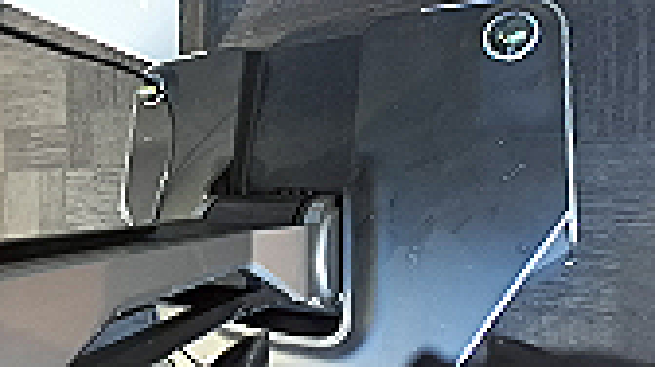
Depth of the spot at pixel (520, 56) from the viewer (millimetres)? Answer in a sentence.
The estimated depth of the spot at pixel (520, 56) from the camera is 370 mm.
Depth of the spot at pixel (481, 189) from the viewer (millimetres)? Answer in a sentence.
The estimated depth of the spot at pixel (481, 189) from the camera is 375 mm.
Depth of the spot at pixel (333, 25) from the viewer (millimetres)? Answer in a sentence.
The estimated depth of the spot at pixel (333, 25) from the camera is 748 mm.
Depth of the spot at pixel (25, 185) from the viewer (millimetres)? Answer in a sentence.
The estimated depth of the spot at pixel (25, 185) from the camera is 1156 mm.
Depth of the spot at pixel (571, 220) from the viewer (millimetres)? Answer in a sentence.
The estimated depth of the spot at pixel (571, 220) from the camera is 341 mm.
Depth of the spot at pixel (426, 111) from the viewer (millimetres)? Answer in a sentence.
The estimated depth of the spot at pixel (426, 111) from the camera is 408 mm.
